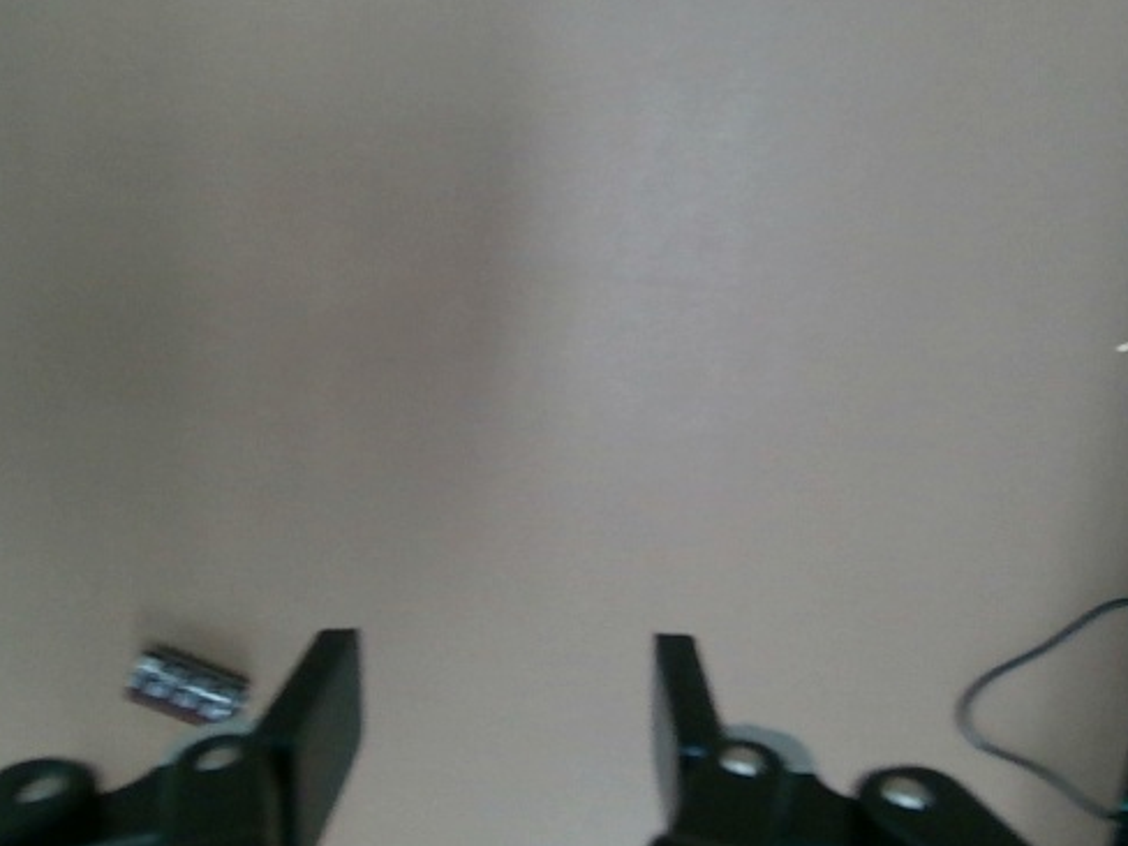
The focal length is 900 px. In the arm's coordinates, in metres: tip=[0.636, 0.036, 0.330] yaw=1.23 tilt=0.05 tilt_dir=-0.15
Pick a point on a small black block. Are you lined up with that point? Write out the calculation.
Small black block: pixel (190, 678)
Spot straight below the gripper: (540, 365)
Offset right in the image ≈ -0.201 m
Offset up in the image ≈ -0.175 m
Image right, in the arm's axes = (cos(yaw), sin(yaw)) = (cos(1.23), sin(1.23)) = (0.334, 0.942)
Image up, in the arm's axes = (-sin(yaw), cos(yaw)) = (-0.942, 0.334)
Move = offset right × image right + offset up × image up = -0.201 × (0.334, 0.942) + (-0.175) × (-0.942, 0.334) = (0.098, -0.248) m
Target = tip + move = (0.636, 0.036) + (0.098, -0.248) = (0.734, -0.212) m
Length of the move = √(0.098² + (-0.248)²) = 0.267 m
Lined up (within 0.02 m)? 0.267 ≥ 0.02, so no
